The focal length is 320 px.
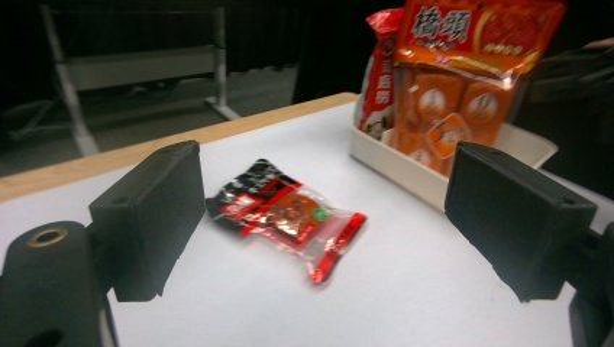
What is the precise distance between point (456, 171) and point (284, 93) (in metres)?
2.32

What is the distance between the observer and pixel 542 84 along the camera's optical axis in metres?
0.36

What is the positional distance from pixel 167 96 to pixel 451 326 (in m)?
2.17

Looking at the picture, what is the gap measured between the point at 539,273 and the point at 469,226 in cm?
2.2

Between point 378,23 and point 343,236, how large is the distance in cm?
24.6

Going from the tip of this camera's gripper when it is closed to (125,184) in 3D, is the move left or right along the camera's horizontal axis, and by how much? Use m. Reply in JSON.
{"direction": "left", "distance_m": 0.047}

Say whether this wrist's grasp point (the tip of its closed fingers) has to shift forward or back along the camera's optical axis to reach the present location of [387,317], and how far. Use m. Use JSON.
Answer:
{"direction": "forward", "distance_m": 0.164}

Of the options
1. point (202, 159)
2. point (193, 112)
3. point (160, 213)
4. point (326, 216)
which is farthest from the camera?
point (193, 112)

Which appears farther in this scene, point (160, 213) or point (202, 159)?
point (202, 159)

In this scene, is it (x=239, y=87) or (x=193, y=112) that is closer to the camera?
(x=193, y=112)

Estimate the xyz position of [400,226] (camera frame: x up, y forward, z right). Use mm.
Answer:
(-62, 371, 110)

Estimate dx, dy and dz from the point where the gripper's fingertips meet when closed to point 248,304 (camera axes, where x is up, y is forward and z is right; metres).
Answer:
(-0.115, 0.157, -0.054)

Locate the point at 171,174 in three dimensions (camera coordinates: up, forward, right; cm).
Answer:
(0.0, 7.9, -3.4)

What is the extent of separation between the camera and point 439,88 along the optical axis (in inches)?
15.41

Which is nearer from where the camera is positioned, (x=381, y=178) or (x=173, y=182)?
(x=173, y=182)

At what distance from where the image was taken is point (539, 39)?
378 mm

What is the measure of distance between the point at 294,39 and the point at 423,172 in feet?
8.36

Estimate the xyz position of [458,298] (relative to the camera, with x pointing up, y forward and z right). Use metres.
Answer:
(-0.119, 0.298, 0.144)

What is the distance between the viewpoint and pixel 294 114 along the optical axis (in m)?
0.60

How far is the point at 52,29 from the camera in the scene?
47.95 inches

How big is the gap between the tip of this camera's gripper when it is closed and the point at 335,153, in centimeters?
38.0

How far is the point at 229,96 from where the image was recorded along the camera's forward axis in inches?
84.42

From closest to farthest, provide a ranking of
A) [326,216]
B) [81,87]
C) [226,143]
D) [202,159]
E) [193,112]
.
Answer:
[326,216]
[202,159]
[226,143]
[81,87]
[193,112]

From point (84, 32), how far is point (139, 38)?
0.29m

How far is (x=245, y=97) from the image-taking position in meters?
2.17

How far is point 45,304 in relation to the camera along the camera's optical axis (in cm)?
4.7

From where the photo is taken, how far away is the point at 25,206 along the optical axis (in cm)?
31.8
